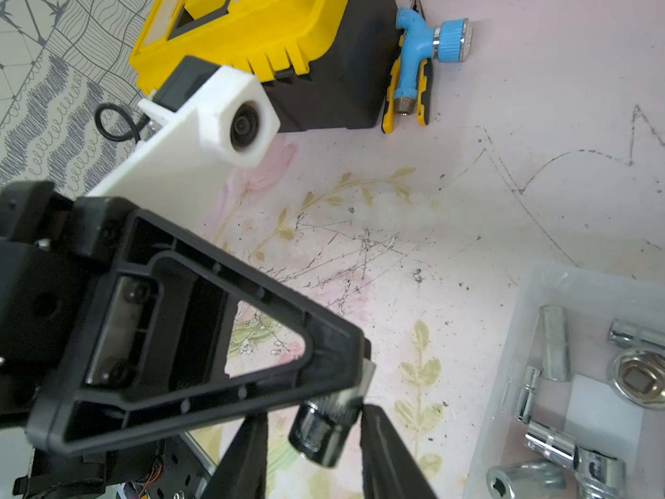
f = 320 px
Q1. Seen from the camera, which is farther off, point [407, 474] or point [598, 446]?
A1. Point [598, 446]

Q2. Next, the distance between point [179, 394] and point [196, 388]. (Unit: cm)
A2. 0.5 cm

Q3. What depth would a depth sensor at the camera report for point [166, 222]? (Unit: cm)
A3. 10.1 cm

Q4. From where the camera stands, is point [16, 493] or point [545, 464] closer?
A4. Point [545, 464]

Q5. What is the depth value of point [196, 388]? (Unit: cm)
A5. 9.0 cm

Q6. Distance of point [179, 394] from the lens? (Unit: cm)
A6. 9.0 cm

